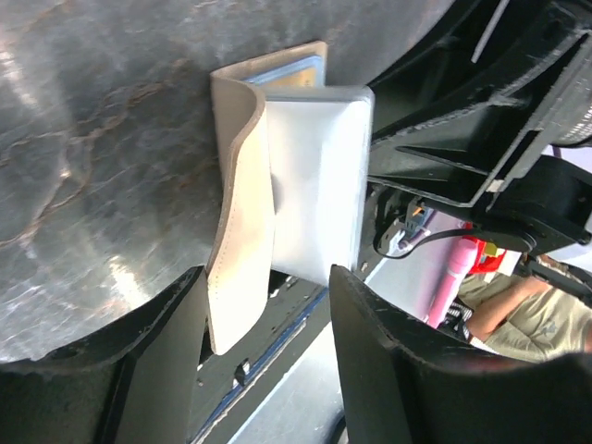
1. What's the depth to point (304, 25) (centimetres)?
20.4
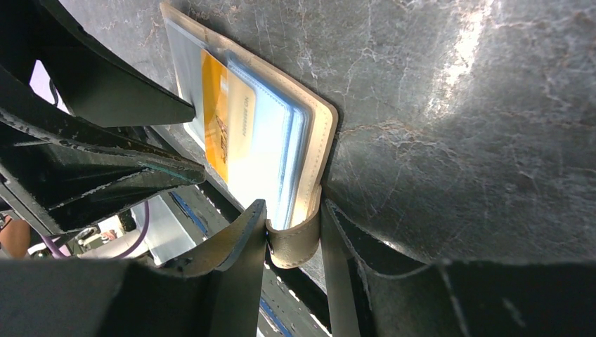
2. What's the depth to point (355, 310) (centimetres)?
6.2
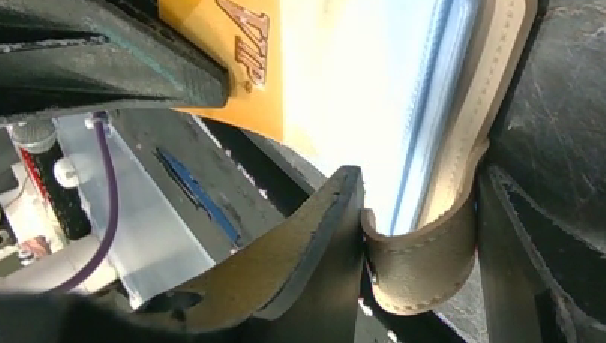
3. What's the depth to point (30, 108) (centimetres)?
19.8
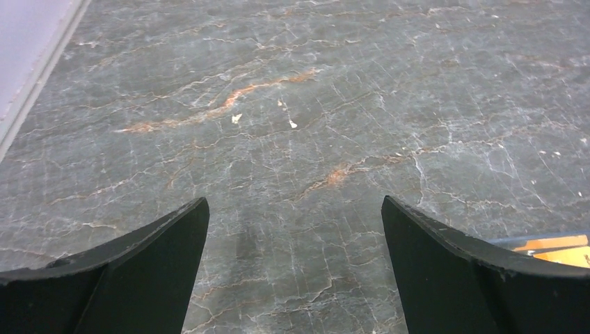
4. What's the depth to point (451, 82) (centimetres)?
25.9
